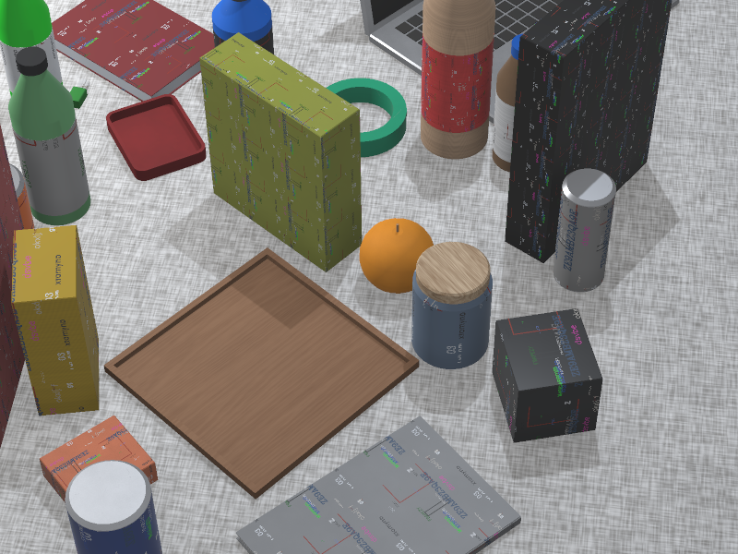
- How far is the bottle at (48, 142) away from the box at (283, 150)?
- 25 centimetres.
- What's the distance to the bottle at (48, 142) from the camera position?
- 176 centimetres.
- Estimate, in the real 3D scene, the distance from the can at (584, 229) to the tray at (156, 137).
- 52 centimetres.
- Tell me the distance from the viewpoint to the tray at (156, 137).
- 194 centimetres.
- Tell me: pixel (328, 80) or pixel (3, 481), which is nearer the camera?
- Pixel (3, 481).
